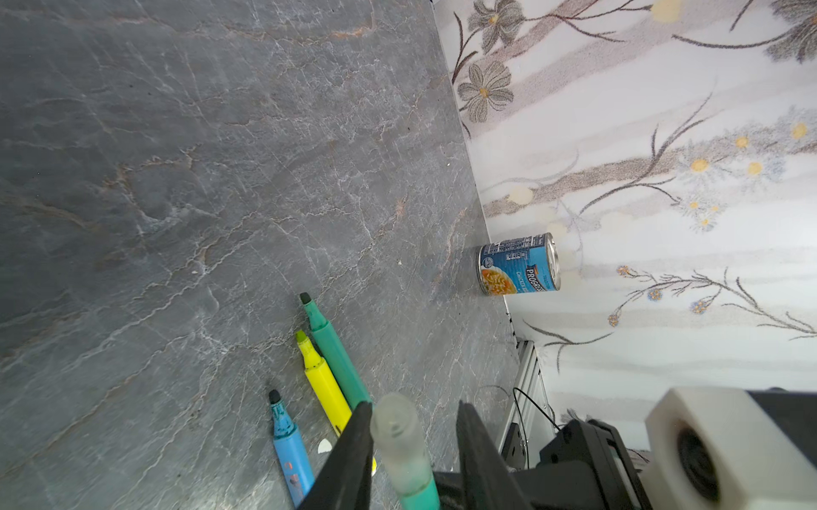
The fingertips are 13 cm off the table.
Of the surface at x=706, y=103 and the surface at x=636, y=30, the surface at x=636, y=30 is lower.
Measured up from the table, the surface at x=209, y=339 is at 0 cm.
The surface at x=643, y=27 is 27 cm above the table.
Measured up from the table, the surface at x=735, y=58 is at 36 cm.
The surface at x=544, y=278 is 10 cm above the table.
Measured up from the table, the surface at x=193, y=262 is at 0 cm.
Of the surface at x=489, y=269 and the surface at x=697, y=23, the surface at x=489, y=269 is lower.
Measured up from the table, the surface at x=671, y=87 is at 29 cm.
